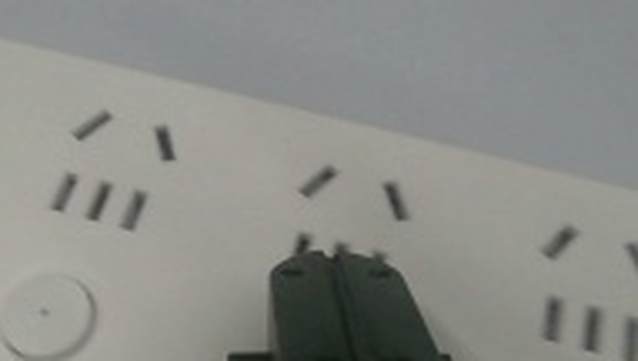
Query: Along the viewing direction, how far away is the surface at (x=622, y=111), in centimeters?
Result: Maybe 18.4 cm.
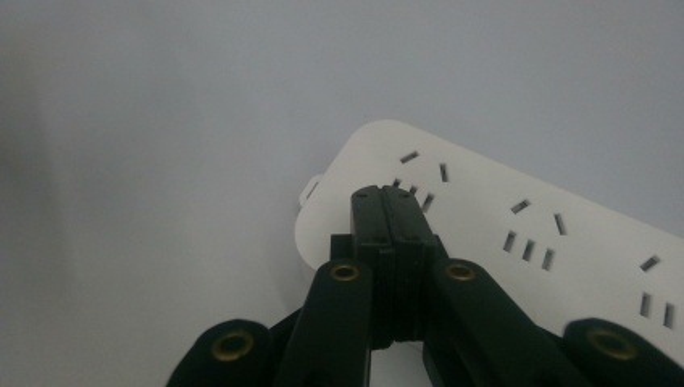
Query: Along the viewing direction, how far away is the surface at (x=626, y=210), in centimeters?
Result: Maybe 15.5 cm.
